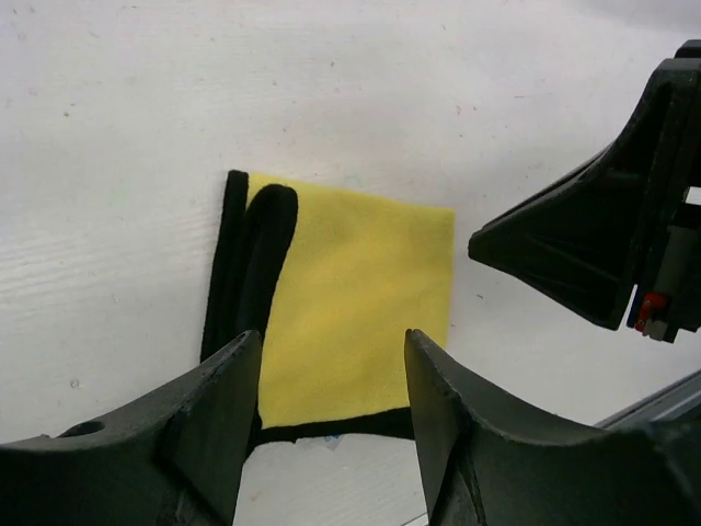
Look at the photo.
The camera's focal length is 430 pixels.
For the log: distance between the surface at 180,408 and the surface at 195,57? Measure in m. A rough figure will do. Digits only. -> 0.24
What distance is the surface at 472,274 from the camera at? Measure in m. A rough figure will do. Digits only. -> 0.31
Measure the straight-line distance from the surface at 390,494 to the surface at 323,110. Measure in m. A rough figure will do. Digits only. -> 0.26
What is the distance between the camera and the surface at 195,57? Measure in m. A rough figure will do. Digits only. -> 0.26
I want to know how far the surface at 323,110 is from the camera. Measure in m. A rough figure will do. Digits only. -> 0.28
